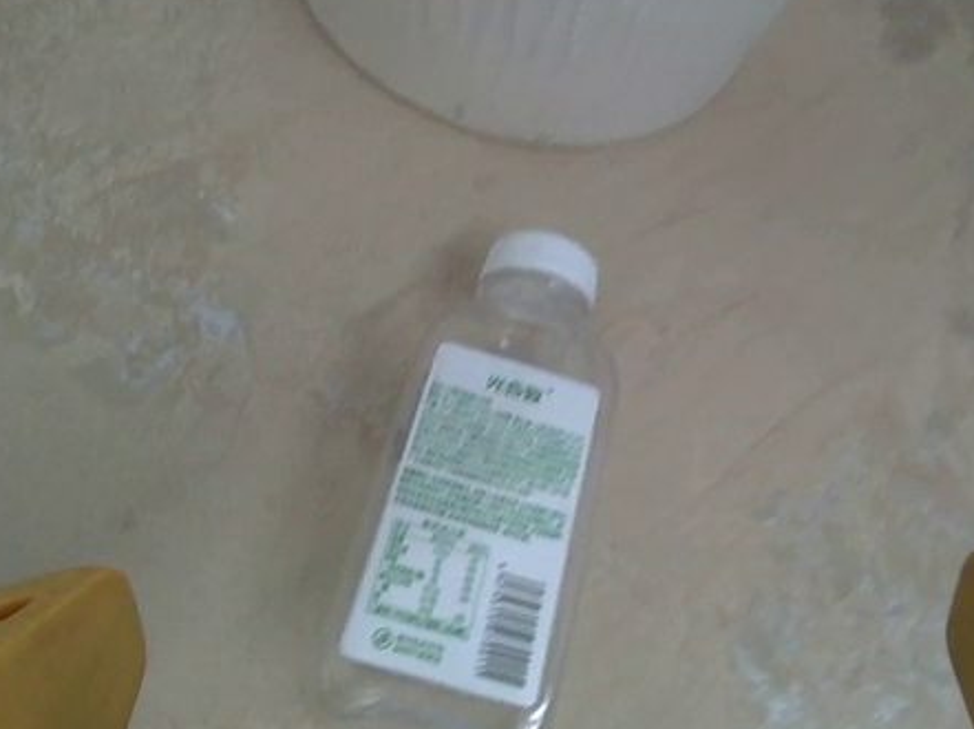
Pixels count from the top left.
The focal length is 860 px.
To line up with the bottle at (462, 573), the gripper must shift left.
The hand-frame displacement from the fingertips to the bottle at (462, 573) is 2.0 cm left, 10.2 cm down and 10.6 cm forward.
